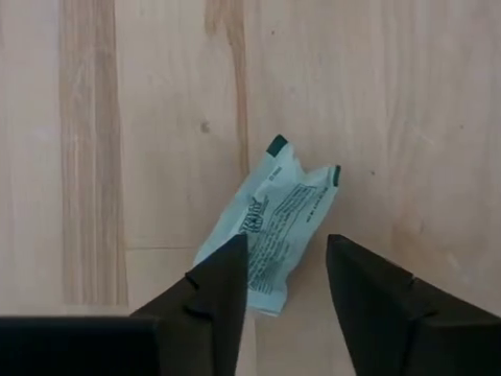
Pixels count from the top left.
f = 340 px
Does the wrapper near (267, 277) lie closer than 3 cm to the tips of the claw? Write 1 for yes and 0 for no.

1

